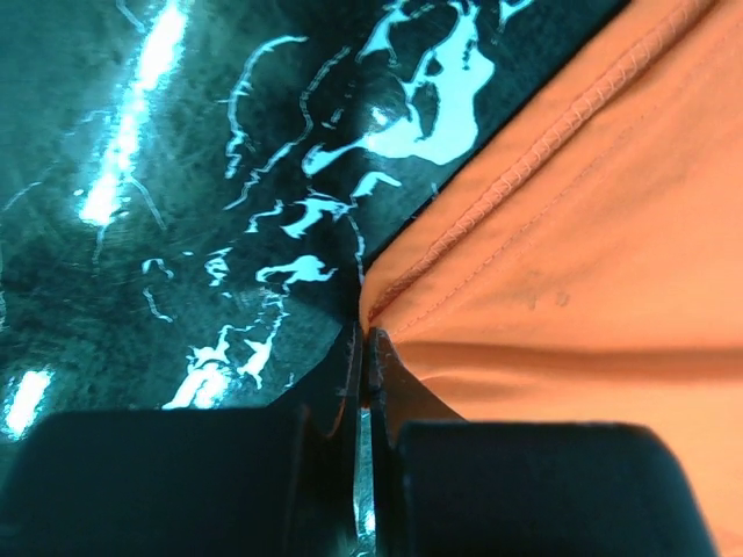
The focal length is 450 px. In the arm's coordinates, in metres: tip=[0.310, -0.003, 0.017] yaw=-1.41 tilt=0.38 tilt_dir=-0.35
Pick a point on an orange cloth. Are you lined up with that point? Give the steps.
Orange cloth: at (565, 287)
Where the gripper would land: (364, 331)
Error right in the picture ≈ 0.070 m
Error up in the picture ≈ 0.013 m
Picture right, in the arm's axes = (cos(yaw), sin(yaw)) = (cos(-1.41), sin(-1.41)) = (0.160, -0.987)
Picture up, in the arm's axes = (-sin(yaw), cos(yaw)) = (0.987, 0.160)
Move = error right × picture right + error up × picture up = 0.070 × (0.160, -0.987) + 0.013 × (0.987, 0.160) = (0.024, -0.067) m
Target = tip + move = (0.310, -0.003) + (0.024, -0.067) = (0.334, -0.070) m
Length of the move = √(0.024² + (-0.067)²) = 0.071 m
Lined up (within 0.02 m)? 0.071 ≥ 0.02, so no
